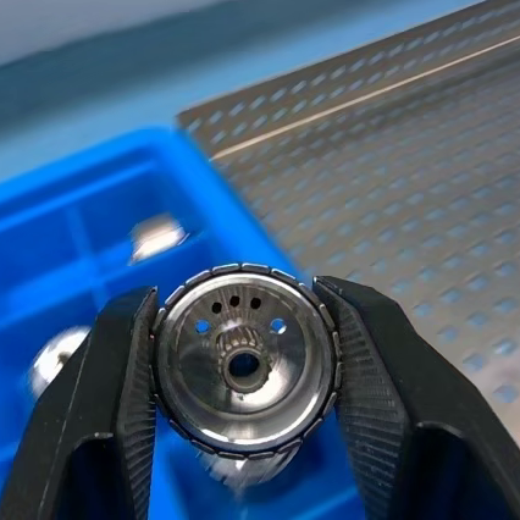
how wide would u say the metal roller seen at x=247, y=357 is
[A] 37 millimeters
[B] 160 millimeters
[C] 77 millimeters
[A] 37 millimeters
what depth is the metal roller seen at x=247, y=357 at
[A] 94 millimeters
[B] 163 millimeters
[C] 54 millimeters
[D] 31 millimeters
[A] 94 millimeters
